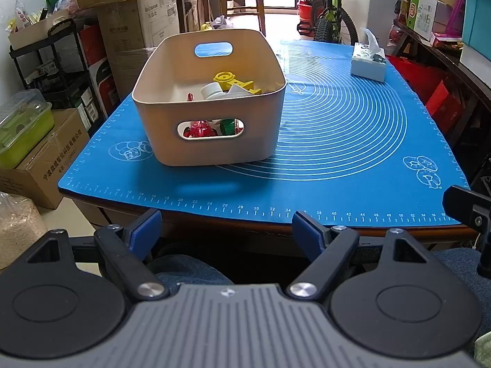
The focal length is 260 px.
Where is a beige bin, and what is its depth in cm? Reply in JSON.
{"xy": [174, 73], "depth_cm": 53.9}
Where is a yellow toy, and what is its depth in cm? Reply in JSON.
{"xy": [221, 77], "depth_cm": 52.9}
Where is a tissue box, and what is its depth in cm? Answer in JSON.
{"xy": [368, 66], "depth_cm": 54.2}
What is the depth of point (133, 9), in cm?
94.7
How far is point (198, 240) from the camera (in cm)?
33.7
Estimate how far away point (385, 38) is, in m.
1.337
